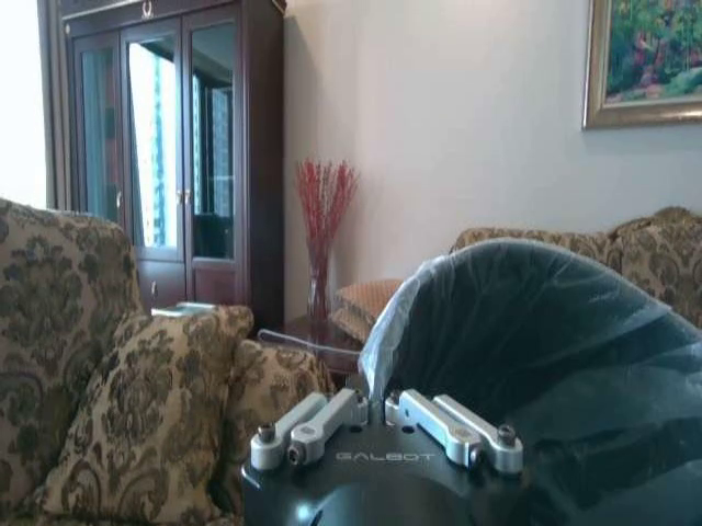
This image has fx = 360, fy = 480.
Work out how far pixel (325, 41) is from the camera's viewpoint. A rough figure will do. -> 237 centimetres
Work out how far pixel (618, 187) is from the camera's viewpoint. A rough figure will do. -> 187 centimetres
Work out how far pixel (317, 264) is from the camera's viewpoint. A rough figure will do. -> 219 centimetres
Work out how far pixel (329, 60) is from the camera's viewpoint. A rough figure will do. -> 237 centimetres
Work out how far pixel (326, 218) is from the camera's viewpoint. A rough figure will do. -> 224 centimetres
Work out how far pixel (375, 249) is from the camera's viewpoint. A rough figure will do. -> 230 centimetres
